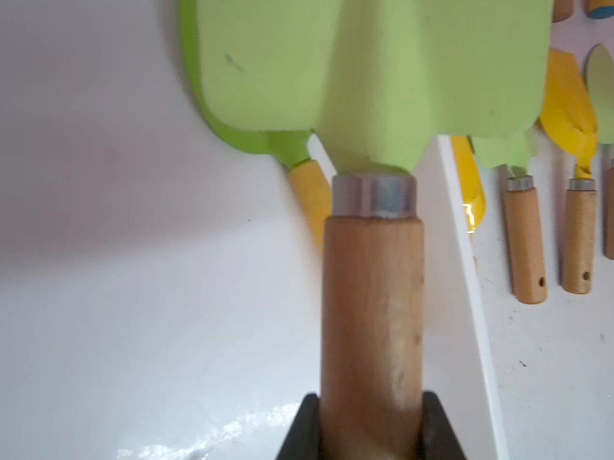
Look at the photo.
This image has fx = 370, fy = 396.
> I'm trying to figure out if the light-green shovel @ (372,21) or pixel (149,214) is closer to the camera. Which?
light-green shovel @ (372,21)
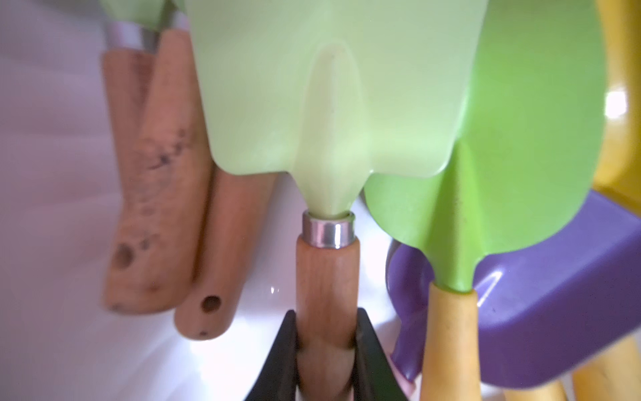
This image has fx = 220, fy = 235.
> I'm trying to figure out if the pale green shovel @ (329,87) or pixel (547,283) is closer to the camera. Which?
pale green shovel @ (329,87)
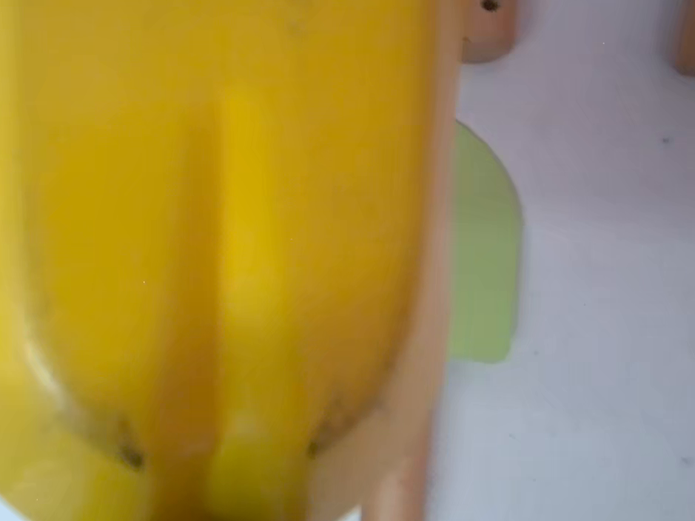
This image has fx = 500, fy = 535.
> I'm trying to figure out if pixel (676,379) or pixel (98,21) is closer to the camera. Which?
pixel (98,21)
